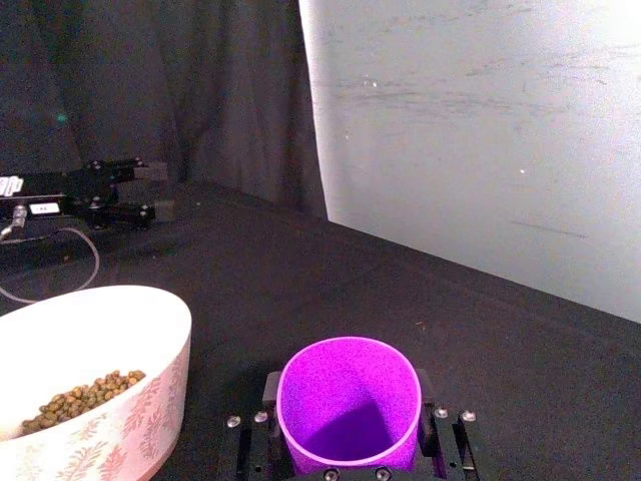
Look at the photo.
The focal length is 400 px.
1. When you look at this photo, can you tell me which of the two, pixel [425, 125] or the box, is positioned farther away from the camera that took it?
I can't spot any box.
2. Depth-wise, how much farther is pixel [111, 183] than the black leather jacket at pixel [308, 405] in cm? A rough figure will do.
I don't see any black leather jacket in this image.
3. Point to the cup, then give the depth in cm.
[348, 396], 16 centimeters
4. What's the depth of pixel [382, 151] in this frame in cm? A rough figure will do.
84 centimeters
5. Locate the whitish bowl with one point.
[151, 331]
